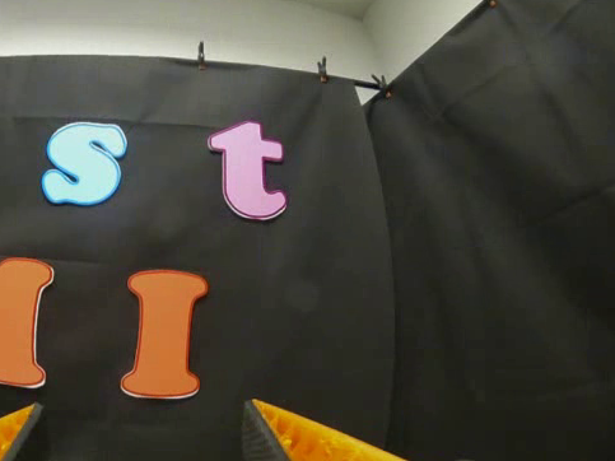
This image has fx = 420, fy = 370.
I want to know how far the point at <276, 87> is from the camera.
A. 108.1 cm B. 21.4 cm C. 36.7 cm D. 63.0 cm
A.
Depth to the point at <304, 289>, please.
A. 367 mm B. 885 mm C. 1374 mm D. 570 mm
B.
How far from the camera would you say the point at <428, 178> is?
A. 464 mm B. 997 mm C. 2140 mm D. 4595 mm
B.
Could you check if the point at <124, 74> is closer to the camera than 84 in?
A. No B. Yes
B.
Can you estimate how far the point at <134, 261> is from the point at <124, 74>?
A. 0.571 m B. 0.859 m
A.
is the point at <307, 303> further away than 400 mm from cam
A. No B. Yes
B.
